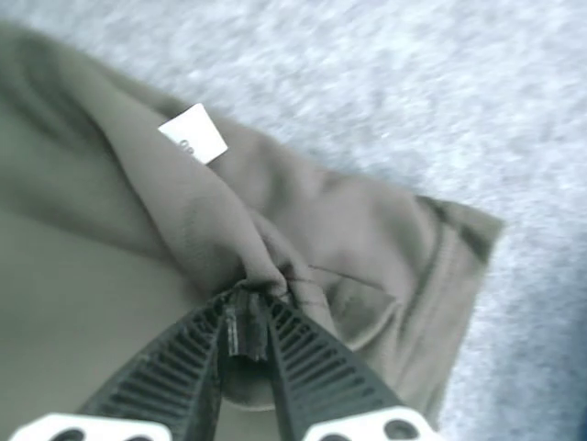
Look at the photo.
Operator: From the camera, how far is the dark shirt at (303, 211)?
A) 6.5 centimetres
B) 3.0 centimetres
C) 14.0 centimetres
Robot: C
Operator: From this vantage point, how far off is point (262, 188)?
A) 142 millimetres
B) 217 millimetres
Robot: A
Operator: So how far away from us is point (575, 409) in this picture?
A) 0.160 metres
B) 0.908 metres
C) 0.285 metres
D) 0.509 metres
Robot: A
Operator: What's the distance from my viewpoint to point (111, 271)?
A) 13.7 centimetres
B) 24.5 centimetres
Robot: A
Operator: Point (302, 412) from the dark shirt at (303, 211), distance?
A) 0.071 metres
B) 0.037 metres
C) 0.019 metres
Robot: A
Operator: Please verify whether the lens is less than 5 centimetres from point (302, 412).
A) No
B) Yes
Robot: A
